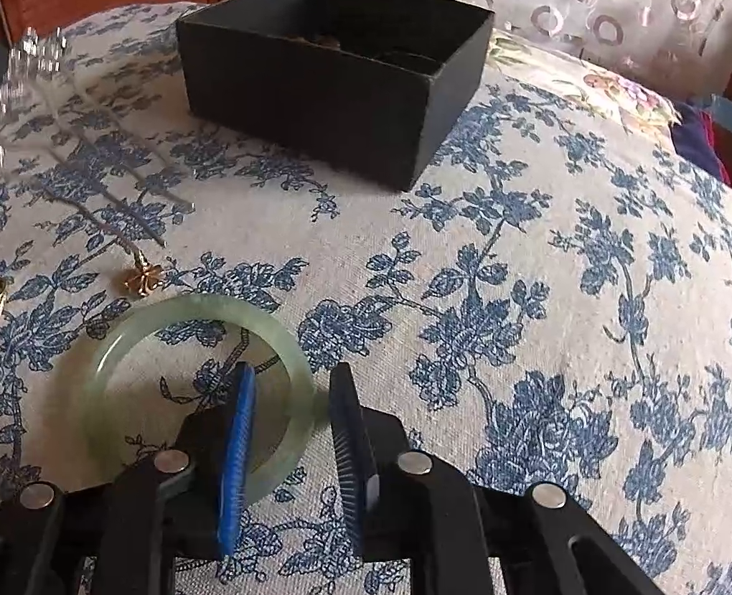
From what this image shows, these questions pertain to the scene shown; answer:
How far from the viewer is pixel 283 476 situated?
0.113 metres

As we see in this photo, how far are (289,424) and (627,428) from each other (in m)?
0.117

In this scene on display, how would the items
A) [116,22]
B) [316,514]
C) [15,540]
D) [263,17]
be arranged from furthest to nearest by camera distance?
[116,22], [263,17], [316,514], [15,540]

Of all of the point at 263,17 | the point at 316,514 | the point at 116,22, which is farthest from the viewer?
the point at 116,22

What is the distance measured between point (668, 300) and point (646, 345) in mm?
35

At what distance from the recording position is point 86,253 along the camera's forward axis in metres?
0.149

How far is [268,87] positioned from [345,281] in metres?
0.093

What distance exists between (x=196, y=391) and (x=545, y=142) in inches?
8.76

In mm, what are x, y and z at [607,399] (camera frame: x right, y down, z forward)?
(88, 37, 140)

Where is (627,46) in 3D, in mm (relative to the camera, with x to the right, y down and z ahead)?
(1233, -1065, 1490)

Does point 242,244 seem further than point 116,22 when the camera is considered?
No

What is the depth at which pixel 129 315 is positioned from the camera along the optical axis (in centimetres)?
13.5

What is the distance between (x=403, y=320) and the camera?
0.491ft

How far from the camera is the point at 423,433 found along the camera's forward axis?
0.127 m

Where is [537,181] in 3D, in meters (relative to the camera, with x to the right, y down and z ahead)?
(0.088, -0.056, 0.206)

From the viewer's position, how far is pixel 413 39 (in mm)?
241

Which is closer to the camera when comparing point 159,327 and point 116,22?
point 159,327

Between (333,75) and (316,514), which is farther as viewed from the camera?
(333,75)

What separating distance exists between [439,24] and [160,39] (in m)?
0.216

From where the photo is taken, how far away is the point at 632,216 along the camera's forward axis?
20.3 centimetres

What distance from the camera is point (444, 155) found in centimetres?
20.9

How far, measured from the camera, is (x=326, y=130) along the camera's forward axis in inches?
7.04

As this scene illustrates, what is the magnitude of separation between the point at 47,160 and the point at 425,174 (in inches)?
7.70
